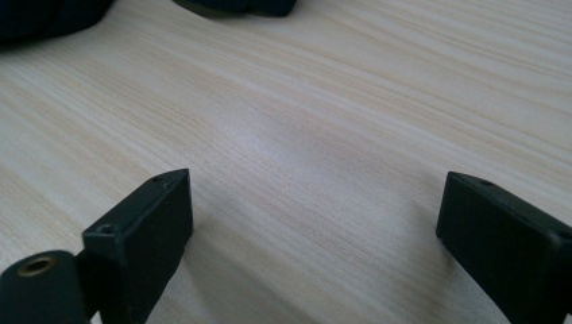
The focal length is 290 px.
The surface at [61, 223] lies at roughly 4 inches from the camera.
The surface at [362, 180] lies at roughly 4 inches from the camera.
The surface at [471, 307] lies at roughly 4 inches from the camera.
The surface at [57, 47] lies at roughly 6 inches from the camera.
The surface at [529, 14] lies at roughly 6 inches from the camera.
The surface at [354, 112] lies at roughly 5 inches from the camera.
